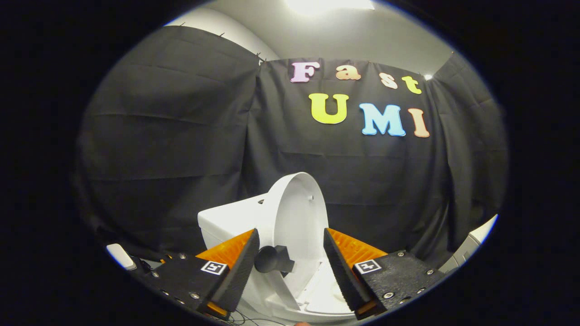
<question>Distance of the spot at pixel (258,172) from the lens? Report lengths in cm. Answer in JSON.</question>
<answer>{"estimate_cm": 102.9}</answer>
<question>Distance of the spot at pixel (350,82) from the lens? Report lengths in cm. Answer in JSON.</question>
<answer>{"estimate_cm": 104.9}</answer>
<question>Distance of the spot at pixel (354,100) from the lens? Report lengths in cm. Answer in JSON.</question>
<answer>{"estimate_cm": 102.0}</answer>
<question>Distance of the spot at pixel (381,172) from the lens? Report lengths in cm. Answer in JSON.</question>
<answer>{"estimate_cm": 90.5}</answer>
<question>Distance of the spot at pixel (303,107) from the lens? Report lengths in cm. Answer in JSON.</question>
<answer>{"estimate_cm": 108.3}</answer>
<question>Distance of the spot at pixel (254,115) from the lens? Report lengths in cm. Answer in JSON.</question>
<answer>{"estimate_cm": 108.6}</answer>
